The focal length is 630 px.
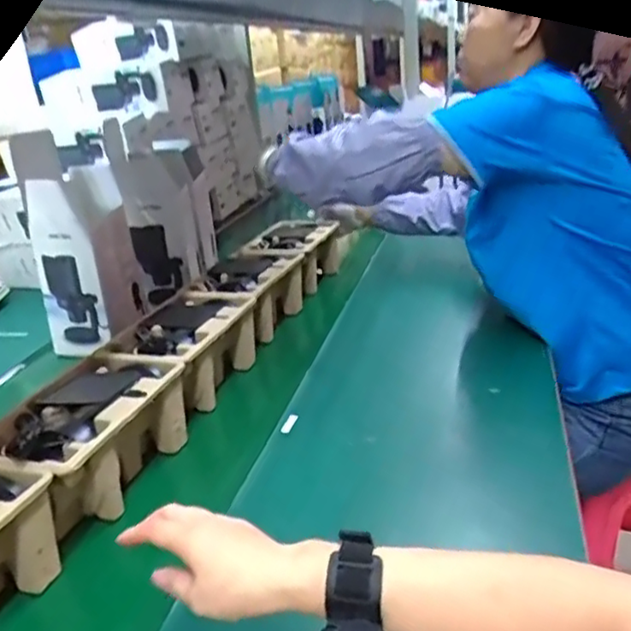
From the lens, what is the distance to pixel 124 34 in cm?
167.8

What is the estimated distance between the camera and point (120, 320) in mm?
1107

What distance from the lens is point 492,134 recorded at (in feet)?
2.726

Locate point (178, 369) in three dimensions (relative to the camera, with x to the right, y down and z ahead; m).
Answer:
(-0.167, 0.066, 0.763)

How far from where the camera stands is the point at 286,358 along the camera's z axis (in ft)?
3.759

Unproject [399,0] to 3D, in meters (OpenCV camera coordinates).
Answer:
(0.255, -0.953, 1.899)

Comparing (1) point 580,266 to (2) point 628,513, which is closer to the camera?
(1) point 580,266

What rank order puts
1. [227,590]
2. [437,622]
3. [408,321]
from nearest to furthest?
1. [437,622]
2. [227,590]
3. [408,321]

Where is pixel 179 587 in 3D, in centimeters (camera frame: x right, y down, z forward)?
(-9.3, 18.7, 43.1)

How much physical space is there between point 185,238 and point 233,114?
0.929 m

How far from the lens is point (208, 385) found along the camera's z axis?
0.860 m

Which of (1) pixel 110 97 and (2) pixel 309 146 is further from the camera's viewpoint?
(1) pixel 110 97

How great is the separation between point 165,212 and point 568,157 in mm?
701

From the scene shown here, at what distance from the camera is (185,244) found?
3.975ft

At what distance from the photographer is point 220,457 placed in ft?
2.949

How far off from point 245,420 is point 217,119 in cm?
117.3

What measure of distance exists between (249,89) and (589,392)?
155.7cm

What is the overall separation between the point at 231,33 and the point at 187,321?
146.5 cm

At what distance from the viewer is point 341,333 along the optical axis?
3.670 ft

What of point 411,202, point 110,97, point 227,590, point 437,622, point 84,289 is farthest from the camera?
point 110,97

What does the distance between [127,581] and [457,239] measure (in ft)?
2.832

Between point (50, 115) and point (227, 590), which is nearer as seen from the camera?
point (227, 590)

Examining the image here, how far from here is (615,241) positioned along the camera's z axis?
88.6cm
